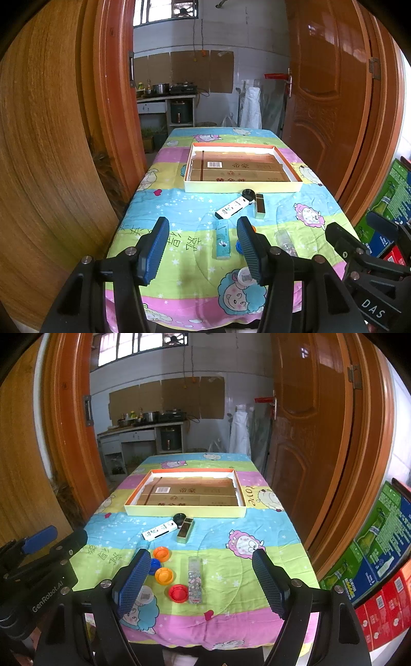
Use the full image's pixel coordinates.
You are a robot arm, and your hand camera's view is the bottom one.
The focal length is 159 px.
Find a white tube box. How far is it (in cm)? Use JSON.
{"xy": [159, 533], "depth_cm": 31.9}
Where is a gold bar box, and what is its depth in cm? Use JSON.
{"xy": [185, 530], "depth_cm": 31.5}
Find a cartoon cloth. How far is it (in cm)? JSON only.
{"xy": [256, 527], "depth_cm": 33.8}
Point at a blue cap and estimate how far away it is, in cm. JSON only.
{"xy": [155, 563], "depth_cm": 25.3}
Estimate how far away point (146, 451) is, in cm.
197.4
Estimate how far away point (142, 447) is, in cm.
194.6
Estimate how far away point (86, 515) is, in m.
0.37
